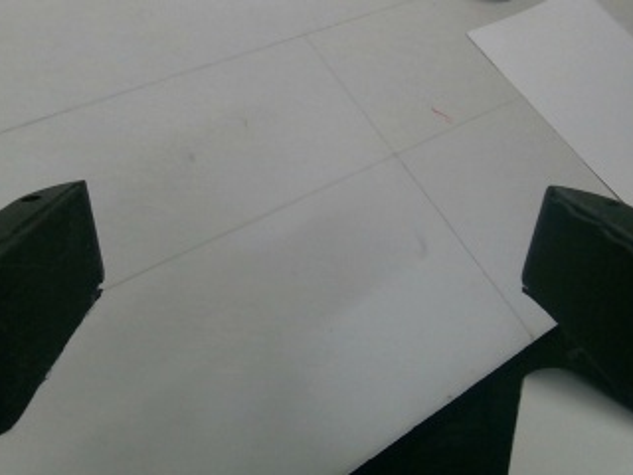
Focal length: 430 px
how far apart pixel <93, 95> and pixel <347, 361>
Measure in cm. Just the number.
17.4

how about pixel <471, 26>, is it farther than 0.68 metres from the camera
no

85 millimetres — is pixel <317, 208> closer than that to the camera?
no

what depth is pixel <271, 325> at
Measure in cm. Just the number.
17.5

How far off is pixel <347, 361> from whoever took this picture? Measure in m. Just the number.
0.176

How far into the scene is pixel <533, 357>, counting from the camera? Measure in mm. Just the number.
198

